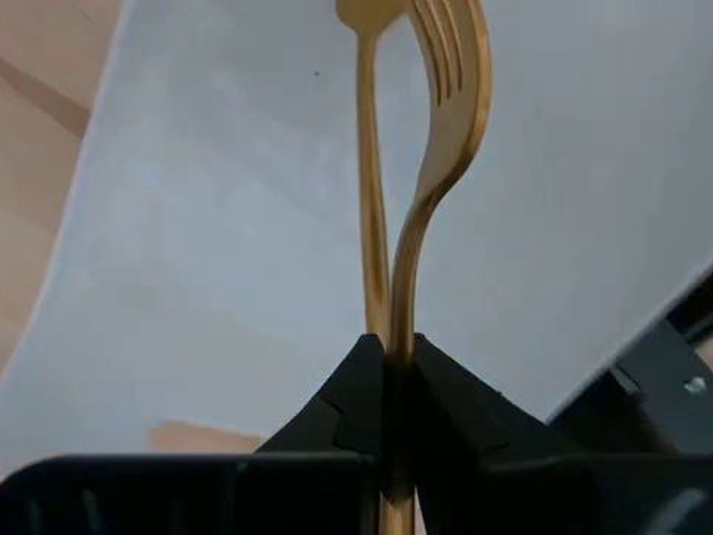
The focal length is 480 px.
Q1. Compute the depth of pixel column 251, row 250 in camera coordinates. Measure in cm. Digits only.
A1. 18.9

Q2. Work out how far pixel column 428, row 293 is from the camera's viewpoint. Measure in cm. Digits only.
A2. 21.4

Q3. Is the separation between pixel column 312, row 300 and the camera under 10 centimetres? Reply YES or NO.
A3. NO

